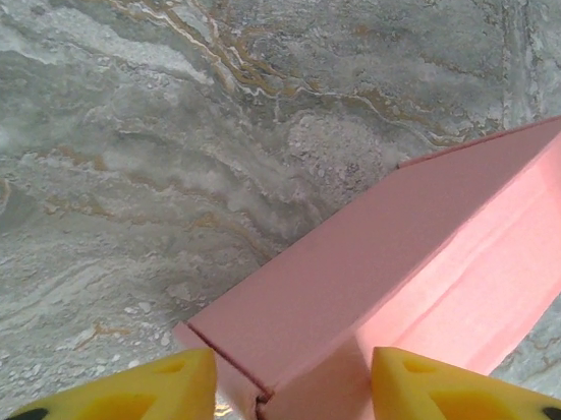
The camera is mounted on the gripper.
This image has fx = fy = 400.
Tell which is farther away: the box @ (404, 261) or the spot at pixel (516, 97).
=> The spot at pixel (516, 97) lies farther out.
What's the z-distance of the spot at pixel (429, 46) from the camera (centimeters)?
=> Roughly 24.9 cm from the viewpoint.
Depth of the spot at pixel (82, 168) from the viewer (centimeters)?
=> Roughly 16.5 cm.
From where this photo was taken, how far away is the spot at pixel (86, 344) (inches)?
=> Approximately 6.3 in.
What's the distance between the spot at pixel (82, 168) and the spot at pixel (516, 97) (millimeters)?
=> Best guess: 282 mm.
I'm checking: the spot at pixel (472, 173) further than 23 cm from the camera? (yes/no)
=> No
